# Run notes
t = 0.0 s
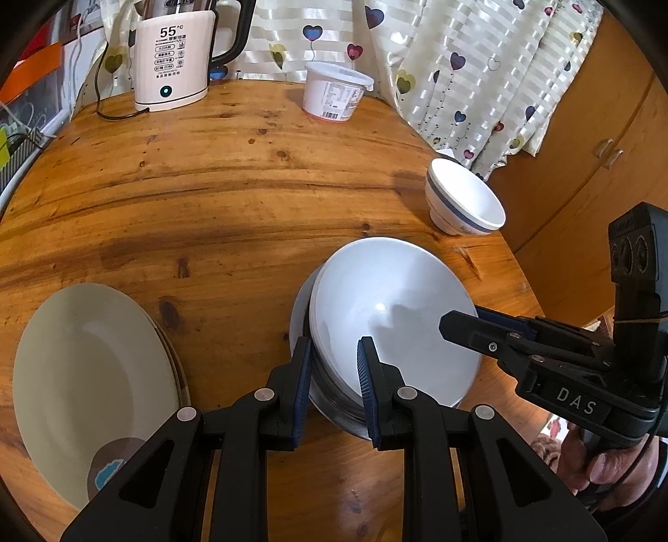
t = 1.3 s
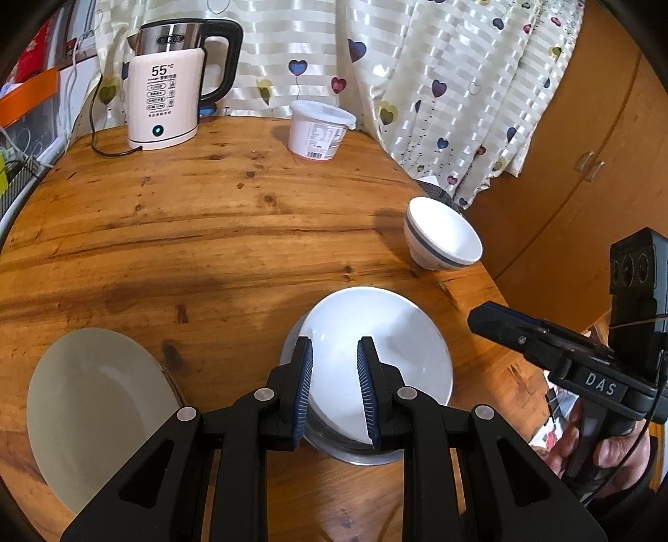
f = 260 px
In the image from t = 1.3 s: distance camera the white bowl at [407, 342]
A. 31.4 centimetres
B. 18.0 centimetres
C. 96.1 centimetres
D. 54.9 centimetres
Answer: B
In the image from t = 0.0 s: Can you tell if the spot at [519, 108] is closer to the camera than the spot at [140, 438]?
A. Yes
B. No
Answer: B
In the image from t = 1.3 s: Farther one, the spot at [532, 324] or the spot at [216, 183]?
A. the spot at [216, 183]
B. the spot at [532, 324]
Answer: A
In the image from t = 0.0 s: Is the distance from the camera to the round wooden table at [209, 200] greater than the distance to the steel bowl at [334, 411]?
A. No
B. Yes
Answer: B
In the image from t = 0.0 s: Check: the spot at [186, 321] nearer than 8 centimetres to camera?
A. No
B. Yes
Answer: A
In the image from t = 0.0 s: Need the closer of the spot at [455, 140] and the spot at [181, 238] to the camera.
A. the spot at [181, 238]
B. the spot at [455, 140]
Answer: A
